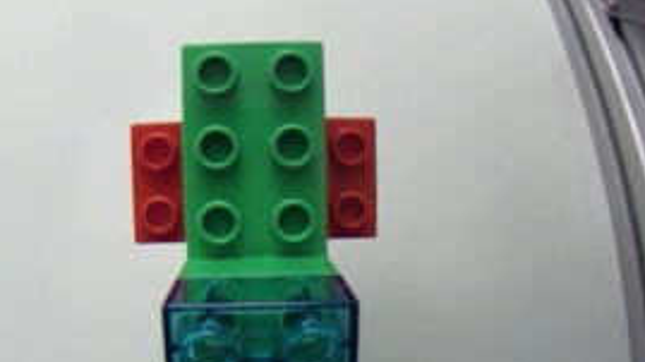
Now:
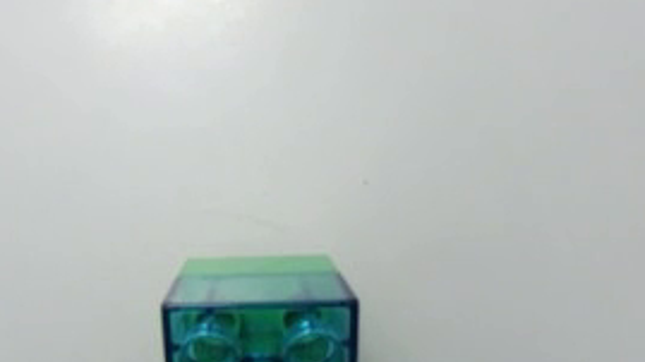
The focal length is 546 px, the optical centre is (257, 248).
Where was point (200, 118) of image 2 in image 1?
out of view
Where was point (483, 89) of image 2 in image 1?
out of view
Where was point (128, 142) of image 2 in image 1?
out of view
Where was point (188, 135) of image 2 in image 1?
out of view
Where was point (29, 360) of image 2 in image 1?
out of view
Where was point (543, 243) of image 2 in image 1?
out of view
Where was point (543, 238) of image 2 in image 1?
out of view
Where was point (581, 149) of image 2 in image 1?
out of view
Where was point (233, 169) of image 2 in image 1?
out of view
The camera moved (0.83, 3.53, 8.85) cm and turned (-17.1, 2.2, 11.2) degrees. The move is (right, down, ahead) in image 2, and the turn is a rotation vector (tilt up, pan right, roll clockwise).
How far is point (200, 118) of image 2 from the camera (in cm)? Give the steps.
Match in image 1: out of view, so can't triangulate
Depth: about 13.4 cm
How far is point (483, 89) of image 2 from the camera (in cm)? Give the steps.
Match in image 1: out of view, so can't triangulate
Depth: about 13.3 cm
